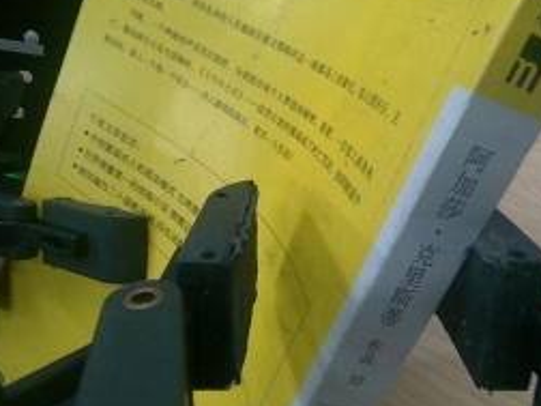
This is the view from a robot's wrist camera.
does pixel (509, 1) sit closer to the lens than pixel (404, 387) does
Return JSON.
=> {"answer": true}
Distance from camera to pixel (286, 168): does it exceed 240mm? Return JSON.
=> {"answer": false}
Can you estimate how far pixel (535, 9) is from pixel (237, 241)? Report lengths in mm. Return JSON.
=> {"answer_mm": 54}
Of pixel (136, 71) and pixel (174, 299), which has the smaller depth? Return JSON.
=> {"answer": "pixel (174, 299)"}
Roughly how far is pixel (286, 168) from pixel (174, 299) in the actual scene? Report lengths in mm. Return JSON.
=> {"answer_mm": 69}
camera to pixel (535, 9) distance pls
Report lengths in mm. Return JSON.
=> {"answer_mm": 58}
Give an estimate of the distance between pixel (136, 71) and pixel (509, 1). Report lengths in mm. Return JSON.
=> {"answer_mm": 132}
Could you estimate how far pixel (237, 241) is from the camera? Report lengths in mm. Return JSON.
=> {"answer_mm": 75}
